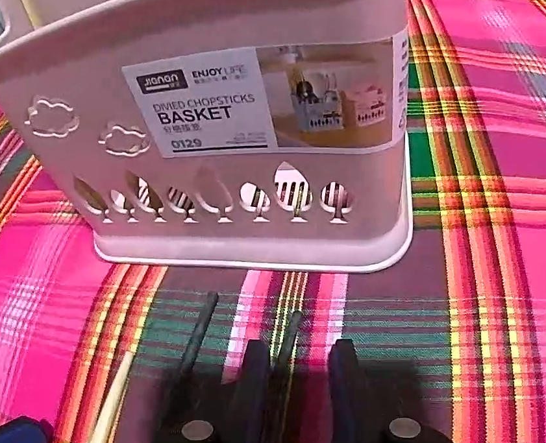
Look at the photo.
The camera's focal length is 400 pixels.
How far is the surface at (273, 341) from where the picture was taken?
A) 29 cm B) 6 cm C) 3 cm D) 13 cm
Answer: D
How far is the surface at (400, 341) from where the picture was taken?
A) 6 cm B) 12 cm C) 3 cm
Answer: B
How far is the surface at (200, 61) from where the picture was taken?
A) 6 cm B) 9 cm
Answer: B
How far is the surface at (297, 128) from where the picture was taken?
A) 16 cm B) 11 cm C) 24 cm D) 7 cm
Answer: B
How far is the surface at (237, 87) from where the picture was taken?
A) 10 cm B) 15 cm
Answer: A
